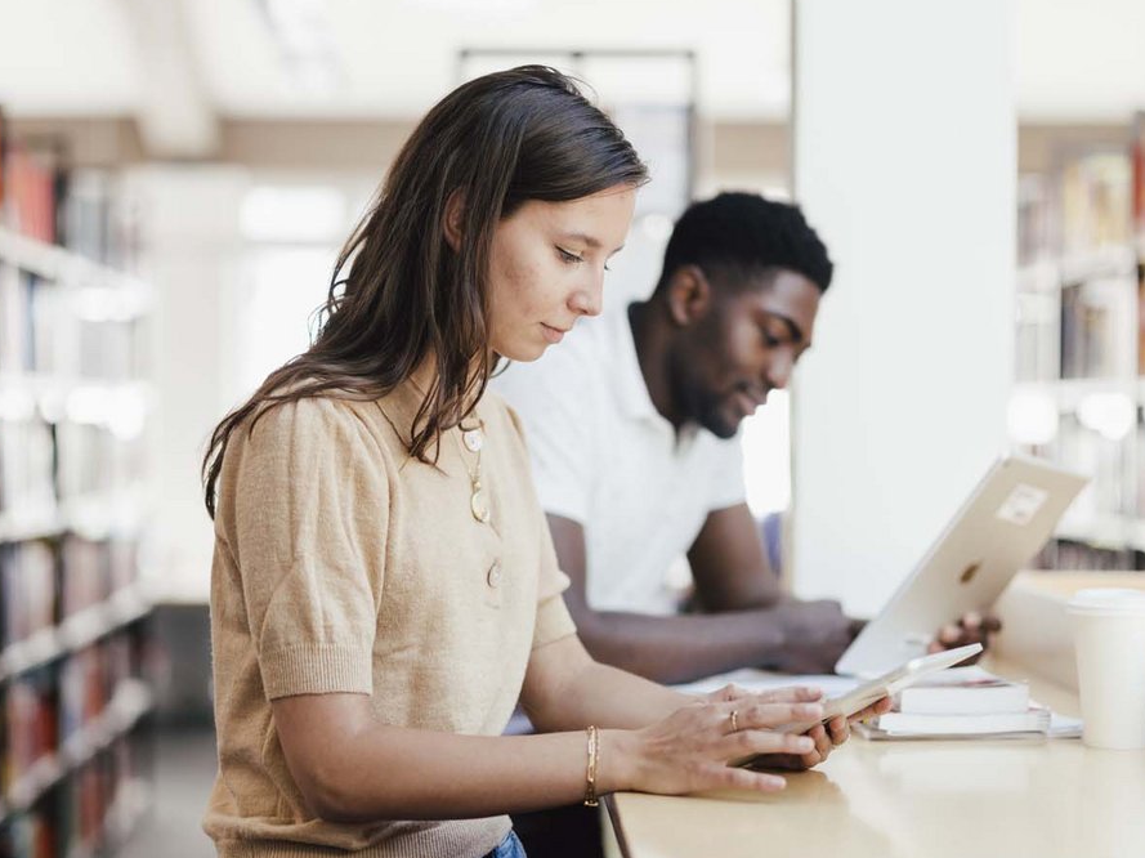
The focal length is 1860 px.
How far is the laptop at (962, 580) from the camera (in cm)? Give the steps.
Endpoints: (1045, 462), (874, 675)
Physical span ≈ 32.3 cm
Span in pixels = √((1045 - 874)² + (675 - 462)²) = 273 px
Distance from the camera = focal length × physical span / span in pixels = 1860 × 32.3 / 273 = 220.1 cm
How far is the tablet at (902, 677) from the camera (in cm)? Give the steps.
Endpoints: (823, 715), (978, 643)
Physical span ≈ 14.0 cm
Span in pixels = √((978 - 823)² + (715 - 643)²) = 171 px
Distance from the camera = focal length × physical span / span in pixels = 1860 × 14.0 / 171 = 152.3 cm
